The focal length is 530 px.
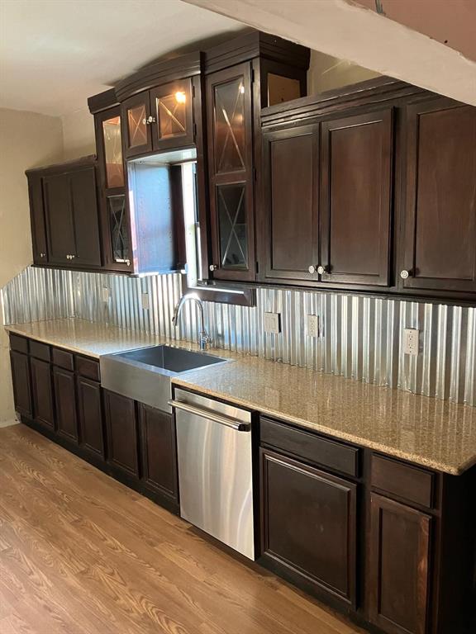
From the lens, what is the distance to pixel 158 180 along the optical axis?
354 centimetres

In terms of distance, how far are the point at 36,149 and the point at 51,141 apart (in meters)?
0.17

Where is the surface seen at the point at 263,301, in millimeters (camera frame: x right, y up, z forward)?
(147, 89, 3096)

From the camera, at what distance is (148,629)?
229 centimetres

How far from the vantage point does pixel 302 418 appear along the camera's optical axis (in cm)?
224

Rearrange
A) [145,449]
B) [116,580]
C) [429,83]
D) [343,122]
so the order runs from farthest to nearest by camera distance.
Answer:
[145,449]
[116,580]
[343,122]
[429,83]

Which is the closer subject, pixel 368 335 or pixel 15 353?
pixel 368 335

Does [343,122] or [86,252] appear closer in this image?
[343,122]

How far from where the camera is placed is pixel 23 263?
4754 mm

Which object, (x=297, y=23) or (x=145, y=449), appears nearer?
(x=297, y=23)

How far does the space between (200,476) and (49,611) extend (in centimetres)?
92

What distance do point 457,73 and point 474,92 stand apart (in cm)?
20

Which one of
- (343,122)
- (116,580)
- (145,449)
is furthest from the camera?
(145,449)

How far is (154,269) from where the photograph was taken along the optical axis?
3582 mm

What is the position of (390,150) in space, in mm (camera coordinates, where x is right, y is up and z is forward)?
(593, 647, 2064)

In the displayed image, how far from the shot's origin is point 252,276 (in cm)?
273

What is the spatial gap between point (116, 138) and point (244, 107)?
52.4 inches

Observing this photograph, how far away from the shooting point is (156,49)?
301cm

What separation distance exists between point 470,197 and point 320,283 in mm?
754

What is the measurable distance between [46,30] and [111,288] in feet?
6.97

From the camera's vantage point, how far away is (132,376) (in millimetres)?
3221

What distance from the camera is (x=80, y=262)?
4.22 meters

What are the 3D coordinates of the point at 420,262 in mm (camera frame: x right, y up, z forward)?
(699, 208, 2037)
